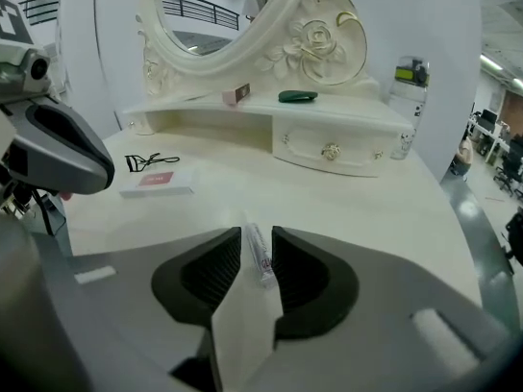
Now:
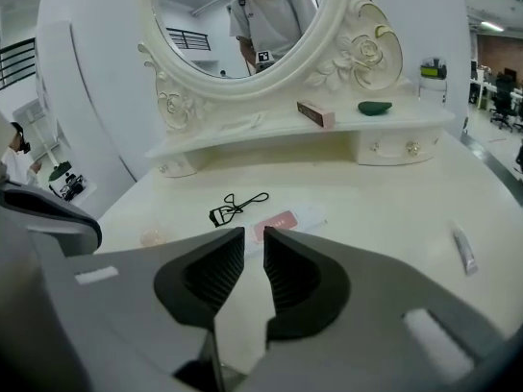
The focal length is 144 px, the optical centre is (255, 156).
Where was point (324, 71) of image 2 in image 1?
[272, 57]
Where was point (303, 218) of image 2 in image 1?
[176, 179]
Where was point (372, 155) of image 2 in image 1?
[284, 148]
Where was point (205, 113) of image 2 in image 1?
[174, 84]
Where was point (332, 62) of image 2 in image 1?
[281, 49]
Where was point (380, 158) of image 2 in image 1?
[292, 154]
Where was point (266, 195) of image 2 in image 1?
[177, 159]
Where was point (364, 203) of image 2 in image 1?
[241, 190]
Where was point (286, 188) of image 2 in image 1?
[195, 159]
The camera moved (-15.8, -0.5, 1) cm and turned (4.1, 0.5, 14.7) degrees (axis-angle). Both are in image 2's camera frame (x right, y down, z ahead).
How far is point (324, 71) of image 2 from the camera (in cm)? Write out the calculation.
In image 1: (272, 57)
Lens distortion: too large to triangulate
Depth by eye ~ 25.7 cm
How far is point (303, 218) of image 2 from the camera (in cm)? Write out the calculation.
In image 1: (176, 179)
Lens distortion: too large to triangulate
Depth by eye ~ 17.2 cm
